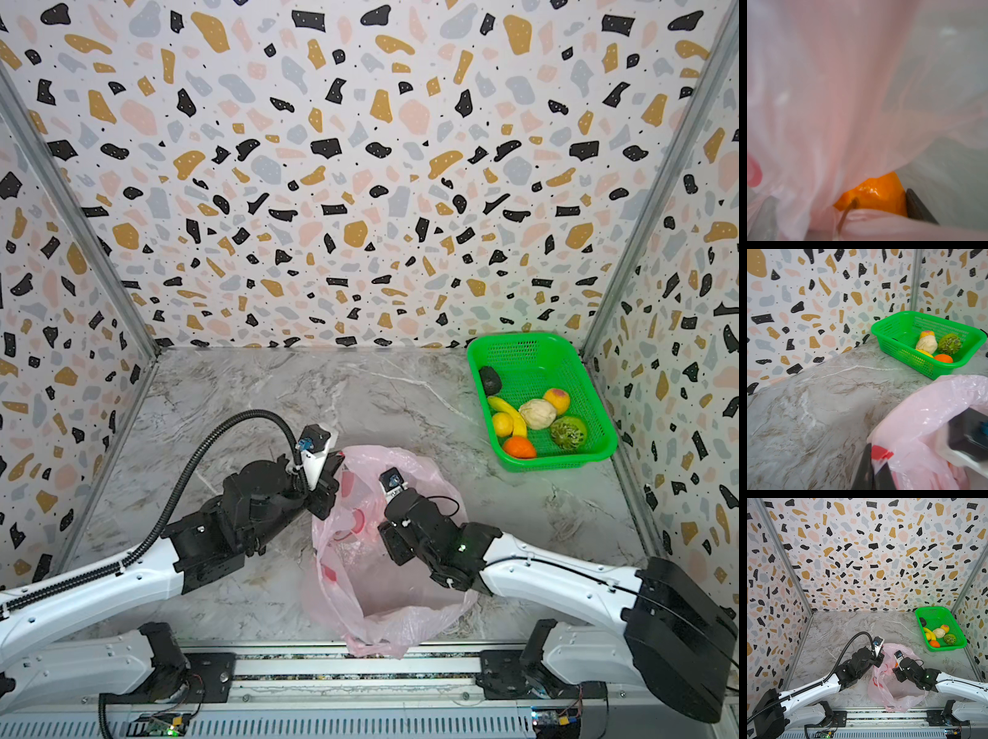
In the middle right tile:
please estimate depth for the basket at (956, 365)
It's about 361 millimetres away.

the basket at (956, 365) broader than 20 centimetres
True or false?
True.

